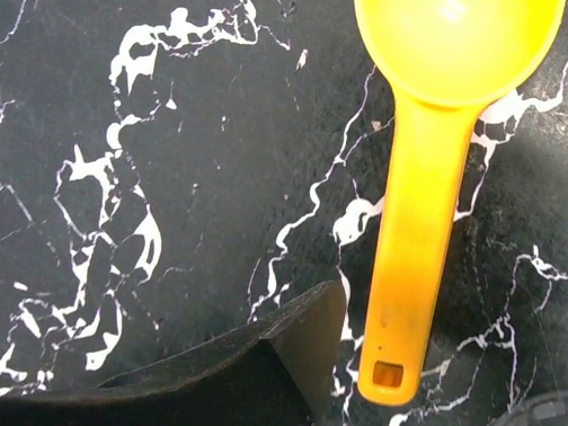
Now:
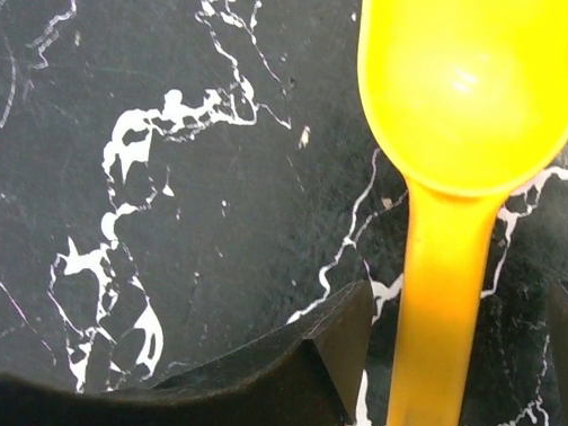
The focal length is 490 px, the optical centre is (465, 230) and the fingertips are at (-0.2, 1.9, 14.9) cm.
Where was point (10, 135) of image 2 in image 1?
[21, 43]
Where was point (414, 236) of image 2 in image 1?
[397, 145]
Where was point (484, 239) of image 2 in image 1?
[461, 149]
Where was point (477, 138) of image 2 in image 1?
[460, 56]
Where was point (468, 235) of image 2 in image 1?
[447, 143]
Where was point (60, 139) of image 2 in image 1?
[69, 49]
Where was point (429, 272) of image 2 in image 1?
[409, 178]
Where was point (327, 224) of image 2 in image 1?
[319, 143]
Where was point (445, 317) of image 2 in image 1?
[422, 225]
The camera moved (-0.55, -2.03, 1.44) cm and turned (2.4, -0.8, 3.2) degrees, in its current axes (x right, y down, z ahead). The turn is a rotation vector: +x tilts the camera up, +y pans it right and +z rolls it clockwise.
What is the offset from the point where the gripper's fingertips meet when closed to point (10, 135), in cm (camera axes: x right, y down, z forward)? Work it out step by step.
In image 1: (21, 43)
Lens distortion: small
With the camera's turn undone = (21, 43) rotated by (-2.4, 0.8, -3.2) degrees = (30, 92)
Disparity in y = 92 - 135 = -43 px
Pixels from centre = 92 - 230 = -138 px
Depth = (focal length * move down - pixels from centre * move ahead) / disparity = (490 * (-2.03) - (-138) * 1.44) / (-43) = (-994.7 - (-198.72)) / (-43) = -795.98 / (-43) = 18.5 cm
Right of the camera: about -17.4 cm
Down from the camera: about -3.6 cm
From the fingertips = (right, down, depth) - fingertips = (-17.4, -3.6, 18.5) - (-0.2, 1.9, 14.9) = (-17.2, -5.5, 3.6) cm
Between the fingers? no
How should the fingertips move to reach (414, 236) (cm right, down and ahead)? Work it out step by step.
In image 1: (397, 145)
Lens distortion: small
With the camera's turn undone = (397, 145) rotated by (-2.4, 0.8, -3.2) degrees = (400, 170)
Disparity in y = 170 - 236 = -66 px
Pixels from centre = 170 - 230 = -60 px
Depth = (focal length * move down - pixels from centre * move ahead) / disparity = (490 * (-2.03) - (-60) * 1.44) / (-66) = (-994.7 - (-86.4)) / (-66) = -908.3 / (-66) = 13.8 cm
Right of the camera = (x - centre x) * depth / focal length = (414 - 465) * 13.8 / 490 = -1.4 cm
Down from the camera = (y - centre y) * depth / focal length = (236 - 230) * 13.8 / 490 = 0.2 cm
From the fingertips = (right, down, depth) - fingertips = (-1.4, 0.2, 13.8) - (-0.2, 1.9, 14.9) = (-1.2, -1.7, -1.1) cm
Between the fingers? no
